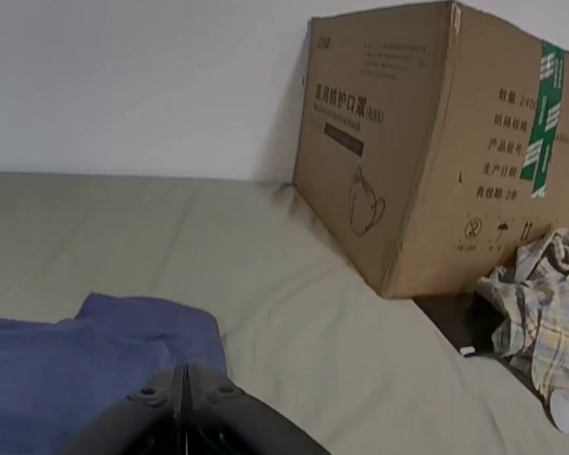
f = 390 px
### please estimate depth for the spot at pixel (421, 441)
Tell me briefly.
I'd estimate 39.7 centimeters.

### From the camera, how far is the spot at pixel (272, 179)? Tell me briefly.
It's roughly 116.5 centimeters from the lens.

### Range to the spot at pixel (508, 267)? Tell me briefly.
I'd estimate 71.2 centimeters.

